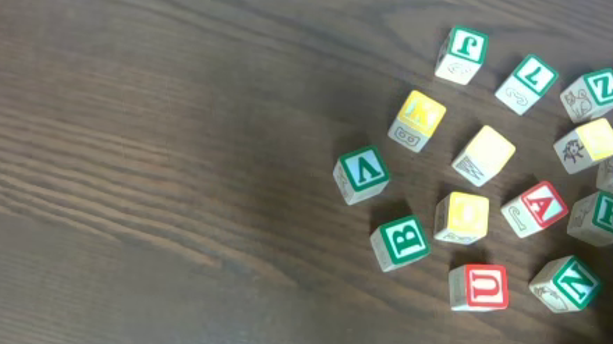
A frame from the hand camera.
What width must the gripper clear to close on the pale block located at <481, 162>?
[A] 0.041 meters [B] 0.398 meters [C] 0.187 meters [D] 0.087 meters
[A] 0.041 meters
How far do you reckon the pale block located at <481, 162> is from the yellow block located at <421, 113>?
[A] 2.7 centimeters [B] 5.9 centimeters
[B] 5.9 centimeters
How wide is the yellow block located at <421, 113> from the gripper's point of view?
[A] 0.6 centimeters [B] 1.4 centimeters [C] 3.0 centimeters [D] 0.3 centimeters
[C] 3.0 centimeters
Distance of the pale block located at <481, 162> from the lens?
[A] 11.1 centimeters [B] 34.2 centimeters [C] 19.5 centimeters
[B] 34.2 centimeters
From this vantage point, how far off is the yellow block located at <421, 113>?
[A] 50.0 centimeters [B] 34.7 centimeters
[B] 34.7 centimeters
